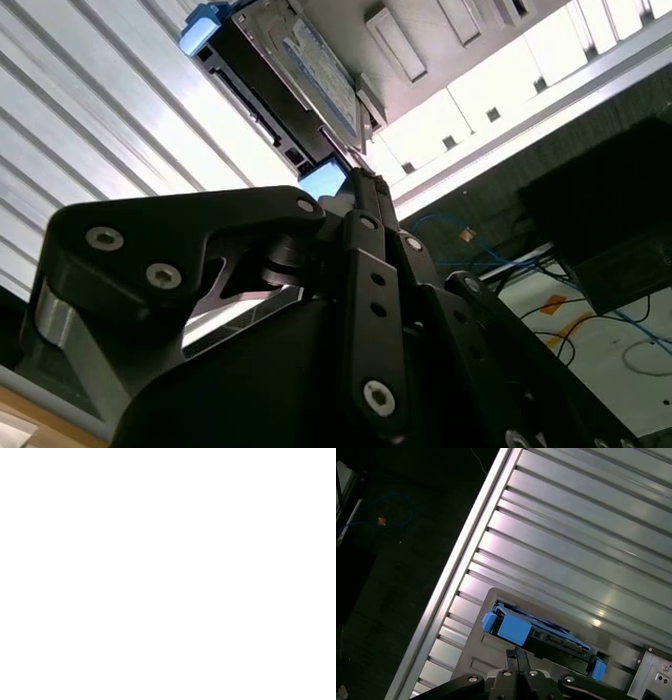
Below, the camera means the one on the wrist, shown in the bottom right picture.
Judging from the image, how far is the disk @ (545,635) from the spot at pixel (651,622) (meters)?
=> around 0.260 meters
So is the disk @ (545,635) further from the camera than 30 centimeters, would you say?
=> no
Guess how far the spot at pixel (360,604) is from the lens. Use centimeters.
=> around 116.9 centimeters
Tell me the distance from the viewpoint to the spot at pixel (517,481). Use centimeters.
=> around 35.7 centimeters
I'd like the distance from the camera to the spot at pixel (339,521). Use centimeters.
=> around 108.8 centimeters
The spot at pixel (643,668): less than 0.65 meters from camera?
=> yes
